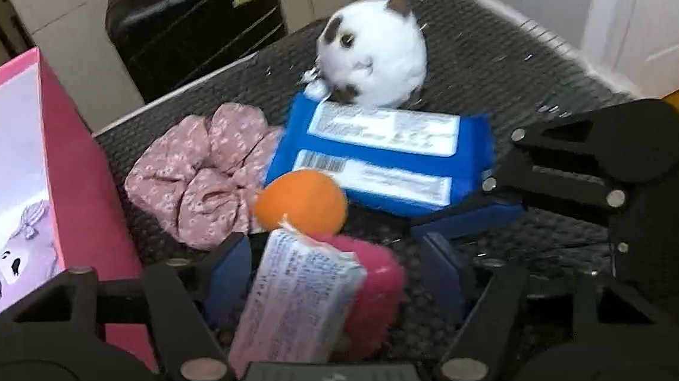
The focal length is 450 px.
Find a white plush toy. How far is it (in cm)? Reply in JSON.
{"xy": [370, 62], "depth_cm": 26.3}
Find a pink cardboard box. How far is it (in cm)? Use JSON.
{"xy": [9, 142], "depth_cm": 25.3}
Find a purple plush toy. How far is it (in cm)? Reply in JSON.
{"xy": [26, 260], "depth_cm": 20.7}
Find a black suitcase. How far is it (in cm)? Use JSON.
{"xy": [178, 24], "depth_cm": 79.8}
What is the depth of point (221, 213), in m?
0.234
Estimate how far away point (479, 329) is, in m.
0.072
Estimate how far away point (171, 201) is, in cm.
23.8
